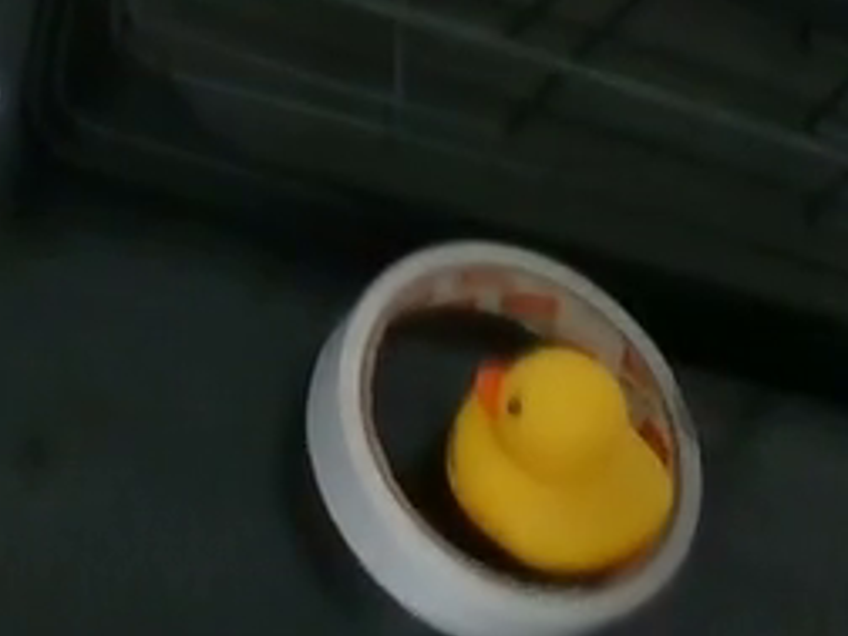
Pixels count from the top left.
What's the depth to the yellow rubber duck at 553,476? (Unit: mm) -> 464mm
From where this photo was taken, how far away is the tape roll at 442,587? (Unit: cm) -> 45.2cm
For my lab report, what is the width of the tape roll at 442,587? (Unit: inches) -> 3.7in
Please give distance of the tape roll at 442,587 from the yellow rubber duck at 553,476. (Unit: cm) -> 3.6cm
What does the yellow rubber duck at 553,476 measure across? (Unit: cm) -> 4.3cm
